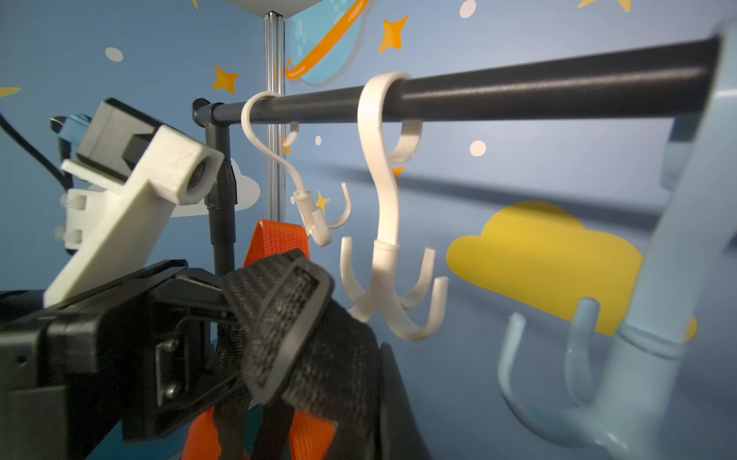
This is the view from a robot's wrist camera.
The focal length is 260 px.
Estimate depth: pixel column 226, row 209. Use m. About 0.291 metres.
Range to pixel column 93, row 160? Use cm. About 11.3 centimetres.
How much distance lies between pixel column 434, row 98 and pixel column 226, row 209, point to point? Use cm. About 26.2 centimetres.
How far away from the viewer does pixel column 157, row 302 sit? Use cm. About 12.1 centimetres.
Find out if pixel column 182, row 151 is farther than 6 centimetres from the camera Yep.
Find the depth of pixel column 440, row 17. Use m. About 0.382 metres.
